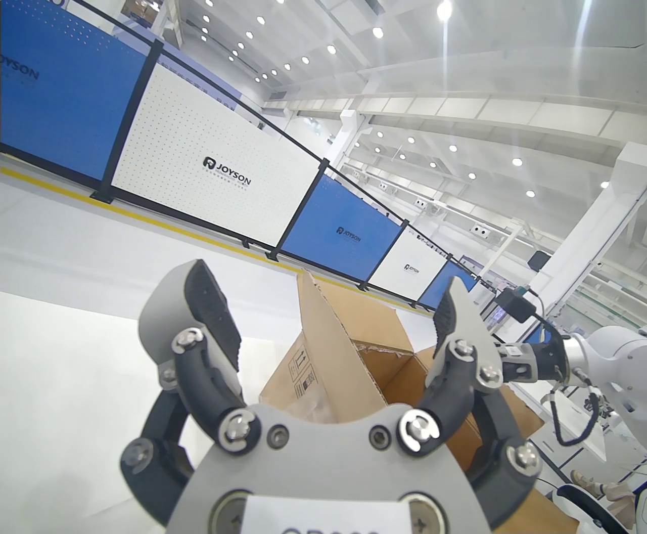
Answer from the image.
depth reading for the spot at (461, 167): 8.23 m
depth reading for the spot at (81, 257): 1.23 m
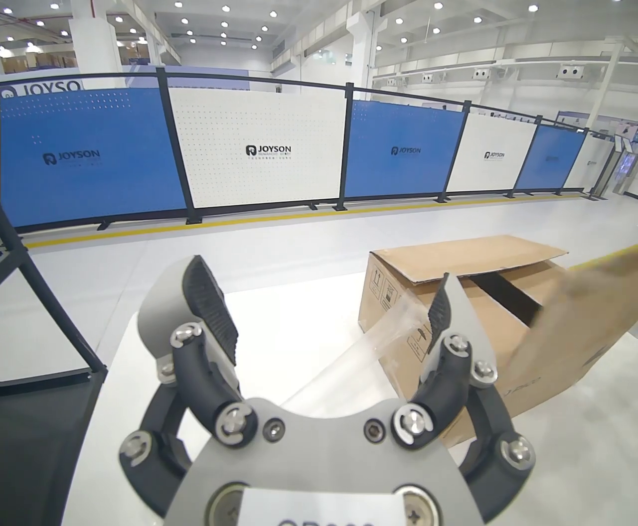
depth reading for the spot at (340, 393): 0.35 m
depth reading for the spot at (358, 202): 2.90 m
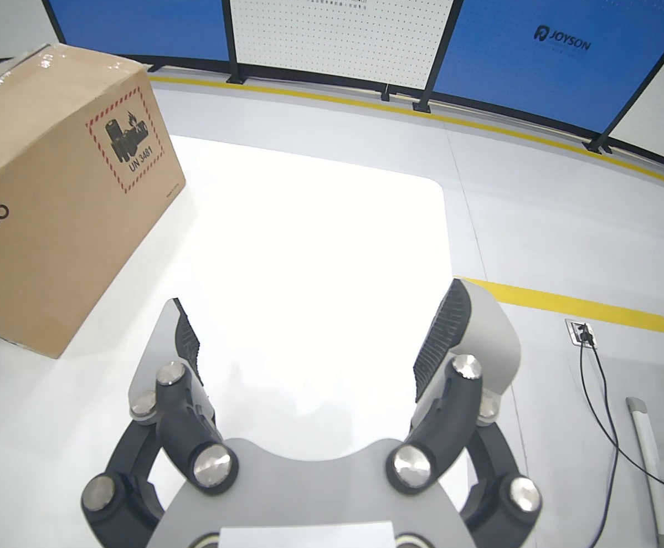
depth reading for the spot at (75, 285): 0.26 m
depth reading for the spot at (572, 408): 0.97 m
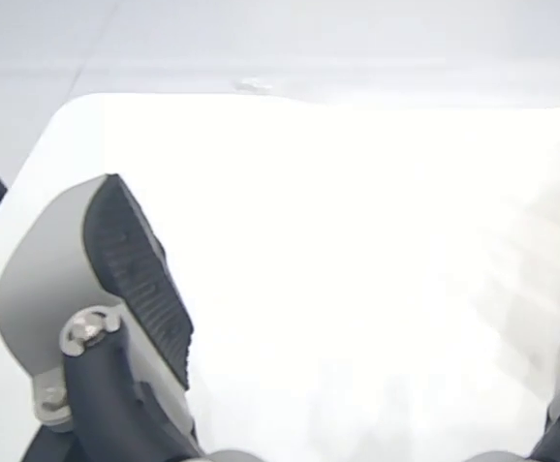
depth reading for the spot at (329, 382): 0.26 m
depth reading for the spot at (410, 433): 0.24 m
